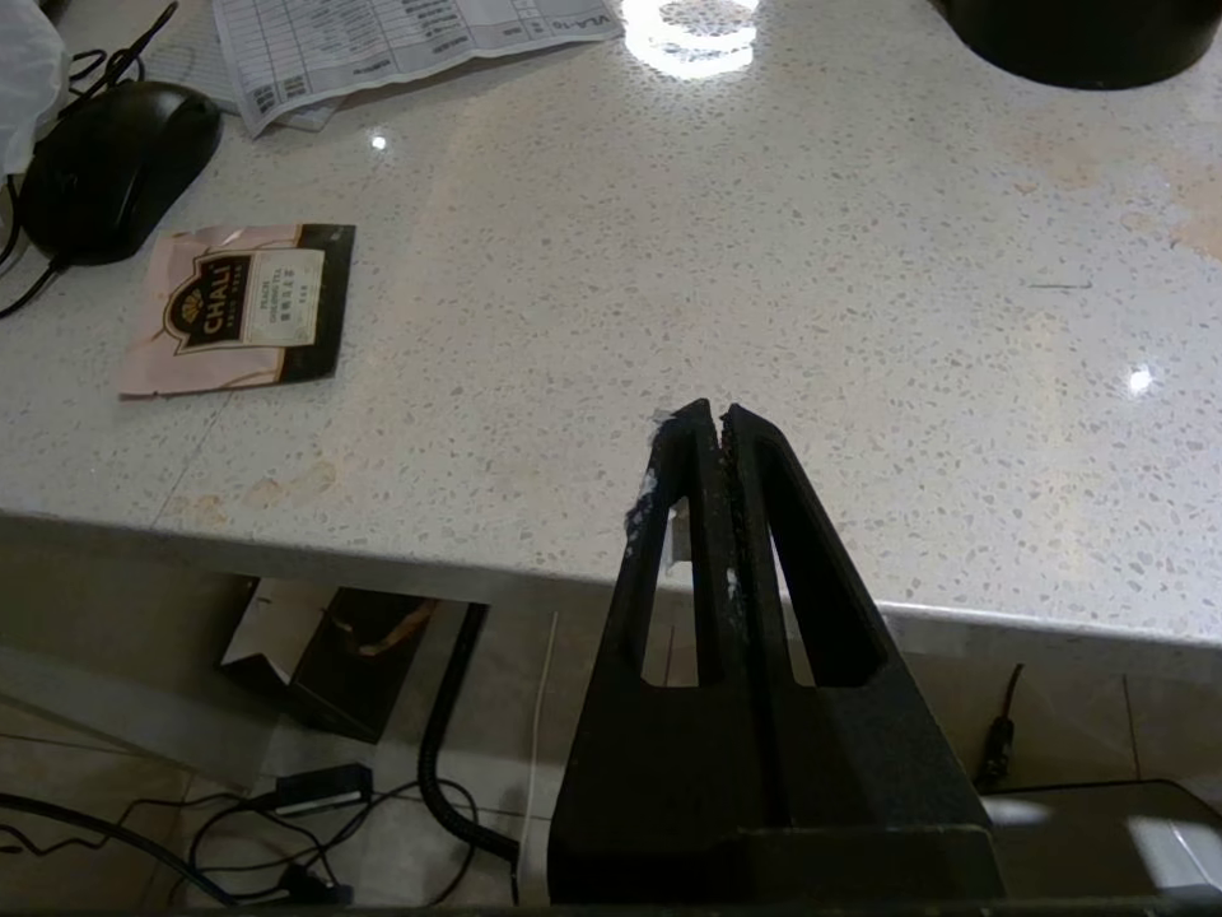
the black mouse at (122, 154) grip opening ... 7 cm.
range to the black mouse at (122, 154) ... 41 cm.
